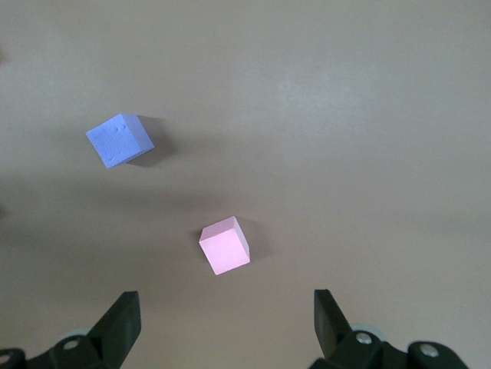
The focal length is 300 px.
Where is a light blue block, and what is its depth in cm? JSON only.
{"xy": [120, 140], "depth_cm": 42.0}
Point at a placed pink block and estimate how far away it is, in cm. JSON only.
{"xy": [222, 241], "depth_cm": 45.4}
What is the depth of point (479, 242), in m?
0.512
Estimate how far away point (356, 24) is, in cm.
43.8
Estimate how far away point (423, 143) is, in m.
0.475
